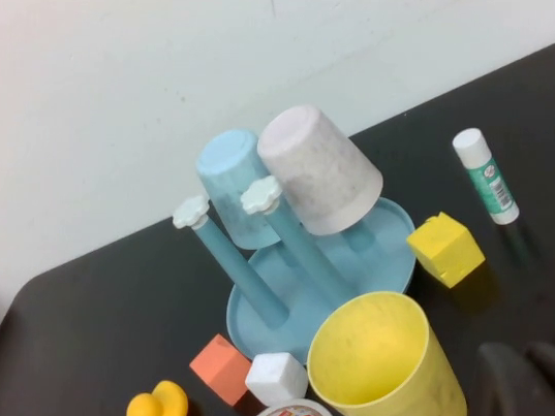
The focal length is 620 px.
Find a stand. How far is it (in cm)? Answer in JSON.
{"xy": [285, 298], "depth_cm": 49.5}
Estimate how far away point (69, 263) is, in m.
0.780
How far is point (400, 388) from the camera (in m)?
0.296
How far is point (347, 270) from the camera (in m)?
0.481
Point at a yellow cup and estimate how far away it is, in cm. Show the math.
Pixel: (389, 374)
Edge pixels: (334, 407), (444, 352)
Span in the image = sqrt((444 - 334)**2 + (407 - 352)**2) = 123 px
Real span ~ 6.4 cm
Distance = focal length * real span / span in the image = 620 * 6.4 / 123 = 32.3 cm
